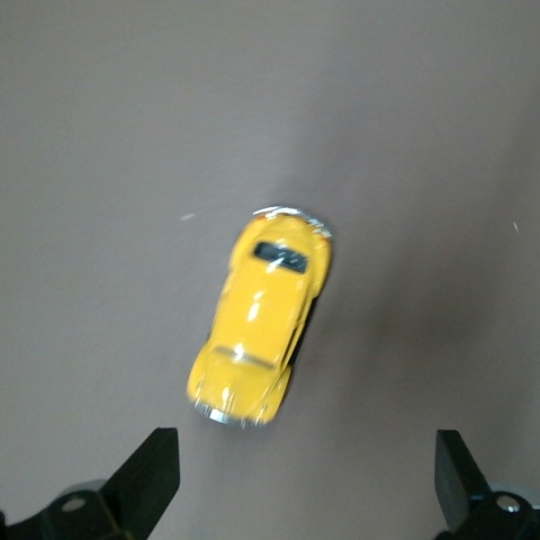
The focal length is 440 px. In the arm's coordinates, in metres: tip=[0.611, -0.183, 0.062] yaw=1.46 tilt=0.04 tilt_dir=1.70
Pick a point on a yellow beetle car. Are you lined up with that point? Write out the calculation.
Yellow beetle car: pixel (241, 370)
Where the gripper would land: (312, 382)
Error right in the picture ≈ -0.031 m
Error up in the picture ≈ 0.016 m
Picture right, in the arm's axes = (cos(yaw), sin(yaw)) = (cos(1.46), sin(1.46)) = (0.111, 0.994)
Picture up, in the arm's axes = (-sin(yaw), cos(yaw)) = (-0.994, 0.111)
Move = error right * picture right + error up * picture up = -0.031 * (0.111, 0.994) + 0.016 * (-0.994, 0.111) = (-0.019, -0.029) m
New position = tip + move = (0.611, -0.183) + (-0.019, -0.029) = (0.592, -0.212) m
Distance to move = sqrt((-0.019)^2 + (-0.029)^2) = 0.035 m
Lined up (within 0.02 m)? 0.035 >= 0.02, so no
